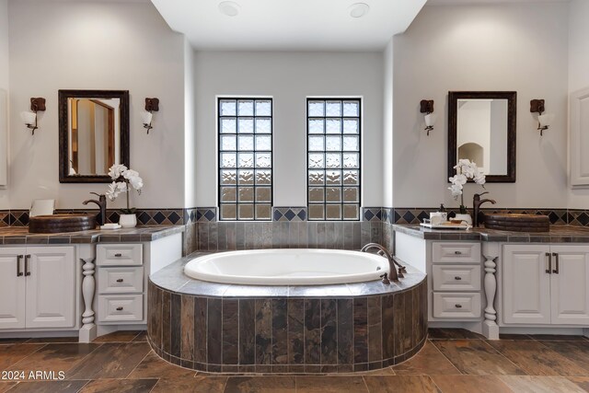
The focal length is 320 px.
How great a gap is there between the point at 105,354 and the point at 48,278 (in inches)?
28.2

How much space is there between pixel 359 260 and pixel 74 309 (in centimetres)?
227

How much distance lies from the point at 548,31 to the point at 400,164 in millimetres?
1899

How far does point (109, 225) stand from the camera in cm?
270

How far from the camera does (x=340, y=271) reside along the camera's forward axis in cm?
299

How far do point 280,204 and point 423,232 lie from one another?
146cm

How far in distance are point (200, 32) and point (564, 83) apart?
351 centimetres

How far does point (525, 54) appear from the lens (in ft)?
10.1

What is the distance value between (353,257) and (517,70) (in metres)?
2.39

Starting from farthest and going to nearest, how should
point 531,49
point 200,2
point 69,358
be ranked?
1. point 531,49
2. point 200,2
3. point 69,358

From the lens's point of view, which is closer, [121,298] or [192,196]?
[121,298]

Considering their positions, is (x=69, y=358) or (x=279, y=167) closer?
(x=69, y=358)

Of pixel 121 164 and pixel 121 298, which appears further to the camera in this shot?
pixel 121 164

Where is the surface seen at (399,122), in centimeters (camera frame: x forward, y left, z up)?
(310, -102, 71)

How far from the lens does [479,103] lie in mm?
3082

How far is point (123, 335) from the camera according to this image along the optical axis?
2463mm

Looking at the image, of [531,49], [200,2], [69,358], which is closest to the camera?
[69,358]

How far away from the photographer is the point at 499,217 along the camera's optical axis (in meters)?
2.69

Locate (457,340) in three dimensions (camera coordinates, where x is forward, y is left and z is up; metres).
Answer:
(2.37, -1.21, -1.07)

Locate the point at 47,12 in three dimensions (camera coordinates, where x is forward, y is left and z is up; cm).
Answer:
(303, 233, 173)

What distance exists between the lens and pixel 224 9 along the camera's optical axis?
8.89ft

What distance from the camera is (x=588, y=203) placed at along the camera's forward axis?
9.45ft

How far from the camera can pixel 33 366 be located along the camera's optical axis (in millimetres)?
2045
